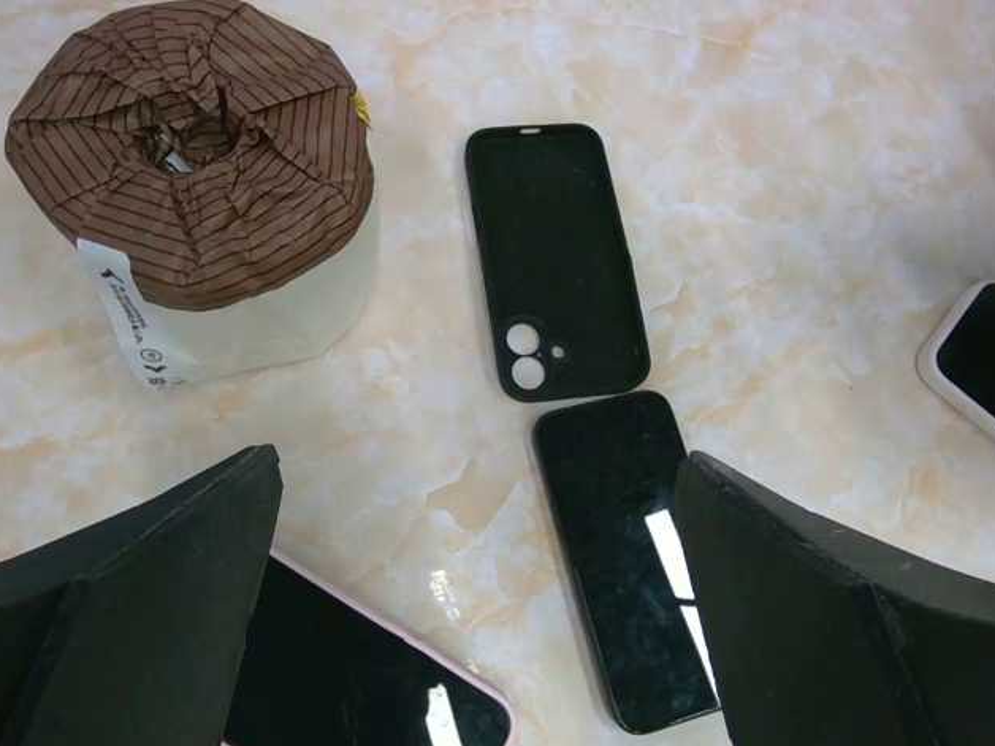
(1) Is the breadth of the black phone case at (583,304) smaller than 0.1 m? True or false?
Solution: true
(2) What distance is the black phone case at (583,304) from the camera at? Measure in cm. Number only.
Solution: 35.1
